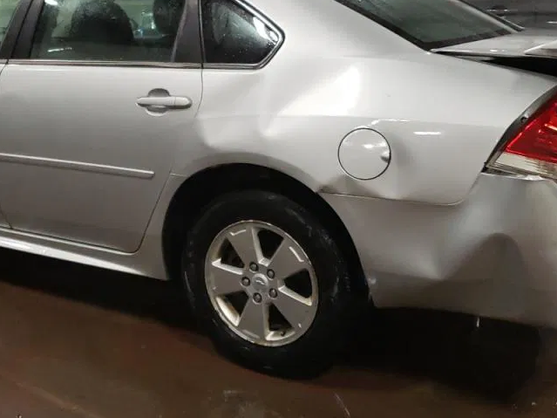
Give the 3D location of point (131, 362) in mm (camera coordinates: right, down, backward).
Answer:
(-519, 538, -2950)

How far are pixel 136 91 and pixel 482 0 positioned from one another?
12.7ft

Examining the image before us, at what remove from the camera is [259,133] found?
261cm

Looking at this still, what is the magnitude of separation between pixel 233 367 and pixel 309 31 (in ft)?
3.83

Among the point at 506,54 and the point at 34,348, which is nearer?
the point at 506,54

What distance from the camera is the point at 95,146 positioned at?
2937 millimetres

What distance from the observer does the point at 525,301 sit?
2.47 metres

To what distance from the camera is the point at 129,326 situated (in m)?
3.24

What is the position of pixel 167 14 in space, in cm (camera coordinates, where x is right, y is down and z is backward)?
(-39, -69, -292)

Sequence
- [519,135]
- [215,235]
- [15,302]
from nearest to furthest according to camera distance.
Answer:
1. [519,135]
2. [215,235]
3. [15,302]

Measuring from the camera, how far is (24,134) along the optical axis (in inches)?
122

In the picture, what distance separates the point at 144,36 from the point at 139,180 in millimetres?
524

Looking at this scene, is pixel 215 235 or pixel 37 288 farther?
pixel 37 288

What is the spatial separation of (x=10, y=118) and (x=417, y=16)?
61.3 inches

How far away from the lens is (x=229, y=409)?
2.66m

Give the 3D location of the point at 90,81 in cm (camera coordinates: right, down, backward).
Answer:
(-68, -46, -295)

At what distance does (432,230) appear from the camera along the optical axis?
8.08 ft

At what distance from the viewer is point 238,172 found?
8.95 ft

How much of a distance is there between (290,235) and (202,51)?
2.28 ft

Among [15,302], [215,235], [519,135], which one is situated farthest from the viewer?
[15,302]

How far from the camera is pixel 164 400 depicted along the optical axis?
2.71 meters

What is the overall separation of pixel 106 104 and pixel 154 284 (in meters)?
1.06

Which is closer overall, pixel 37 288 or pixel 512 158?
pixel 512 158
